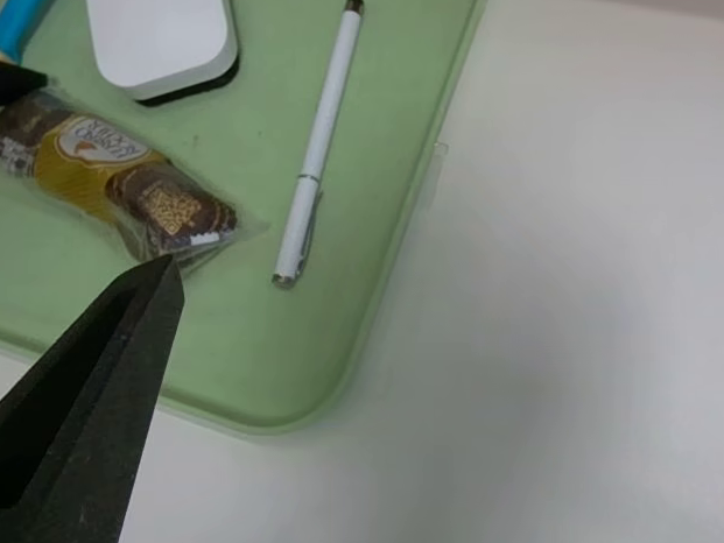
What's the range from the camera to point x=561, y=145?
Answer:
It's about 31.1 centimeters away.
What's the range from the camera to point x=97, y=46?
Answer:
It's about 34.3 centimeters away.
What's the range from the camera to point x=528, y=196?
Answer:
It's about 30.6 centimeters away.
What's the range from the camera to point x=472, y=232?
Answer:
It's about 30.6 centimeters away.
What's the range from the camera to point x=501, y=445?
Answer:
It's about 27.5 centimeters away.
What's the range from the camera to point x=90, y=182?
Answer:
It's about 30.8 centimeters away.
